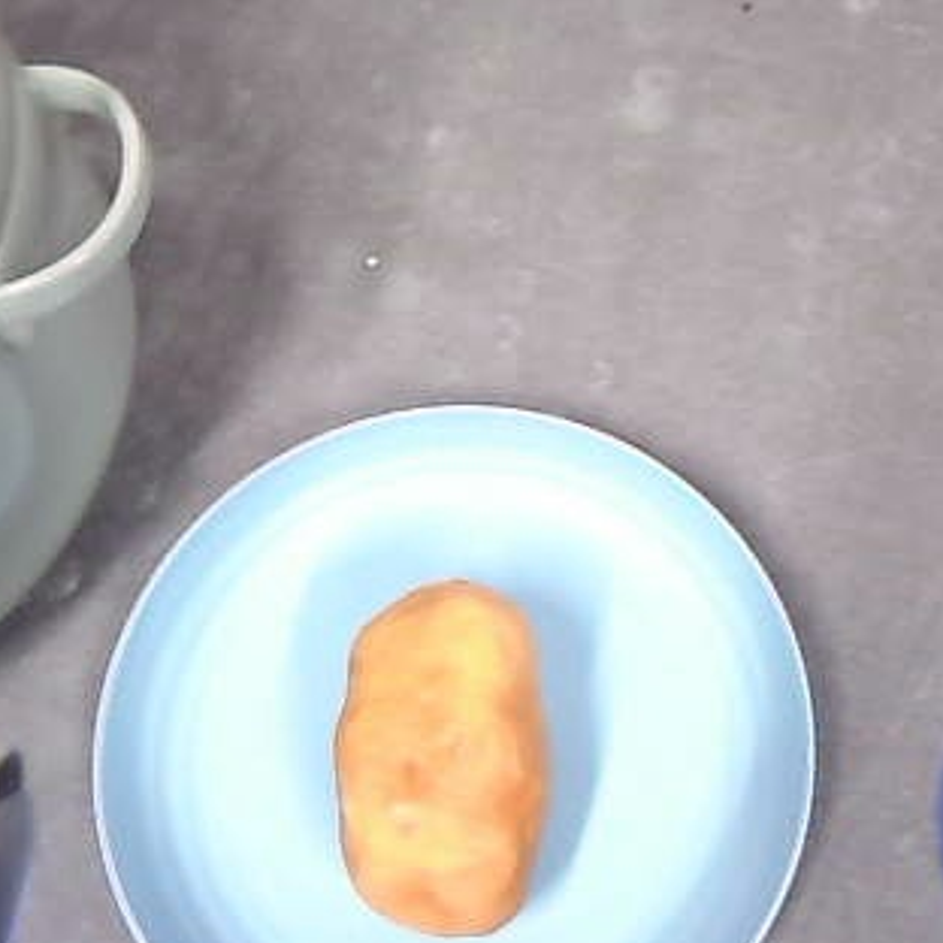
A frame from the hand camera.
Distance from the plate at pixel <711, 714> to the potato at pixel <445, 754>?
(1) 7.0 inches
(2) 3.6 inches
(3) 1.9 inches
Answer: 2
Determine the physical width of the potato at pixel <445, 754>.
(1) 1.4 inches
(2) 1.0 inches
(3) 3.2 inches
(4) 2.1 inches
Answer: 4
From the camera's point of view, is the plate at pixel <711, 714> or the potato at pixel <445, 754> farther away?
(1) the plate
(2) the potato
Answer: 1
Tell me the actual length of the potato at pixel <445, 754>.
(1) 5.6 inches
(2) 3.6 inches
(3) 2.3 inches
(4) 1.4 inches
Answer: 2
